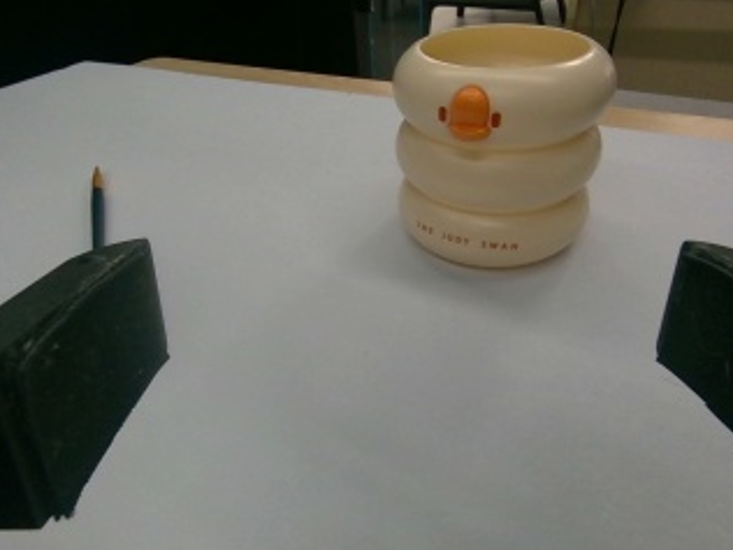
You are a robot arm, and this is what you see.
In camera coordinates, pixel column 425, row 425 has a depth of 18.4 cm.
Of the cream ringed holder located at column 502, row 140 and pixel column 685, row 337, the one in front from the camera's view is pixel column 685, row 337.
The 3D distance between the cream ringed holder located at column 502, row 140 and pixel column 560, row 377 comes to 9.9 cm.
